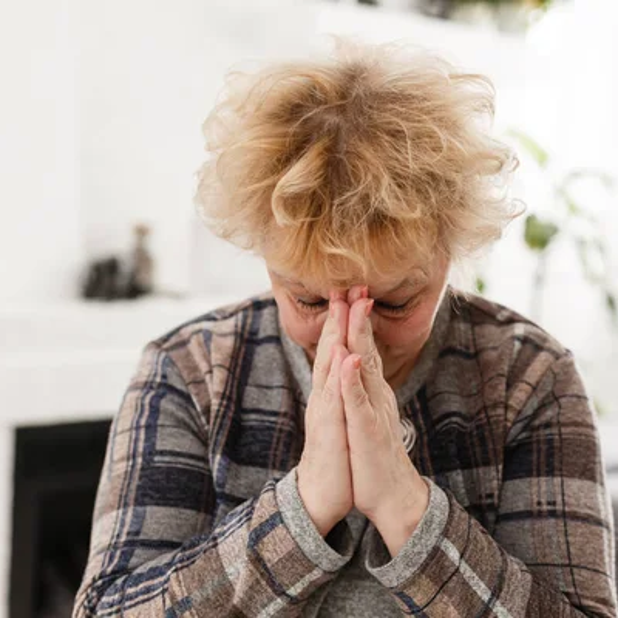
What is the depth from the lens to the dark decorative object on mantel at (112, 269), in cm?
301.0
